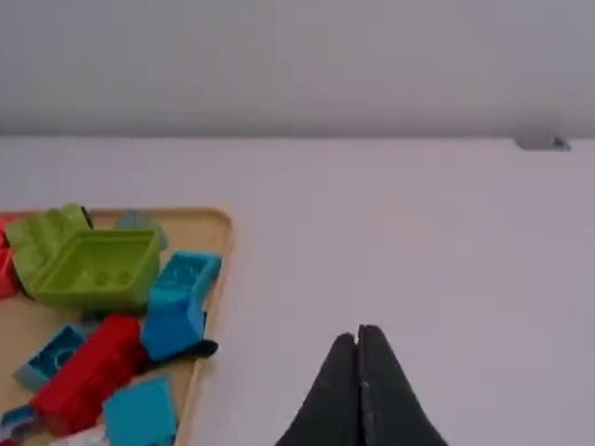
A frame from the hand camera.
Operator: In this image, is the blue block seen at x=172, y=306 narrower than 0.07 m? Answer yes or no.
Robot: yes
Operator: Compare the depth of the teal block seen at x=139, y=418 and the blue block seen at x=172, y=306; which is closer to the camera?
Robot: teal block
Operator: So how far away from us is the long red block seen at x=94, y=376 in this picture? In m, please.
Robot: 0.252
